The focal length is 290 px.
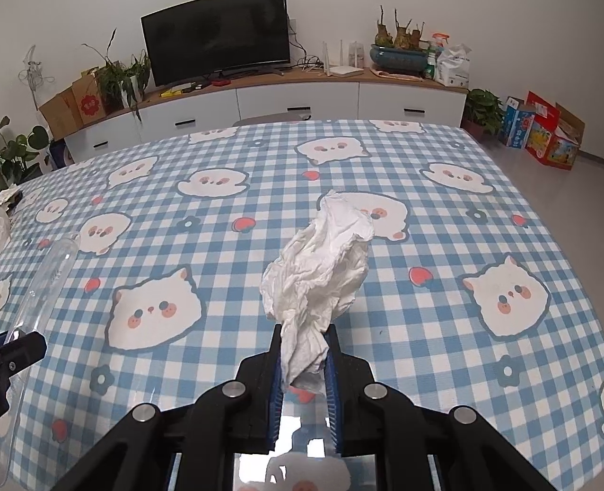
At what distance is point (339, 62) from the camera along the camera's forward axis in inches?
51.63

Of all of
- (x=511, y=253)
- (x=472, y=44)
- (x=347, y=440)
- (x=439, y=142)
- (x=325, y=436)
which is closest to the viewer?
(x=347, y=440)

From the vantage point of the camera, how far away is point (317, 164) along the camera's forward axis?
15.35 inches

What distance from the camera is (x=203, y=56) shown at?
1182mm

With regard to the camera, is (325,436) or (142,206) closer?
(325,436)

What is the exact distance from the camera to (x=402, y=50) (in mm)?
1123

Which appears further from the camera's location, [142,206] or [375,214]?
[142,206]

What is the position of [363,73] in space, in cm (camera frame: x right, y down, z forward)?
(29.3, -84.9, 123.4)

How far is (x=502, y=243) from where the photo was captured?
0.27 meters

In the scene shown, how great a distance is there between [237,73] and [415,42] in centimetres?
92.5

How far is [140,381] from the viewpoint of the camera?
0.19 metres

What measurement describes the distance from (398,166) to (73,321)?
0.45 meters

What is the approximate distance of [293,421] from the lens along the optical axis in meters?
0.17

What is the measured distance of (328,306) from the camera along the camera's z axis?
12.5 cm

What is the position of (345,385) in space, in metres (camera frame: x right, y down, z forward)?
(0.013, 0.040, 0.076)

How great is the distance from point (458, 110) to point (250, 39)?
43.44 inches

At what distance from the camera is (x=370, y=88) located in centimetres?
120.3

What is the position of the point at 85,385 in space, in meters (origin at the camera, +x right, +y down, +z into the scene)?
(-0.193, 0.120, 0.183)

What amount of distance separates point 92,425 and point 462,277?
358mm

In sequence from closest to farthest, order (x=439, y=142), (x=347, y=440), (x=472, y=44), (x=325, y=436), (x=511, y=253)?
(x=347, y=440)
(x=325, y=436)
(x=511, y=253)
(x=439, y=142)
(x=472, y=44)

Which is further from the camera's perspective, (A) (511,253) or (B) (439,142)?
(B) (439,142)

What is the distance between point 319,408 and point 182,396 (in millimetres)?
102

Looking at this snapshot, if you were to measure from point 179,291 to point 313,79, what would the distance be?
1242mm
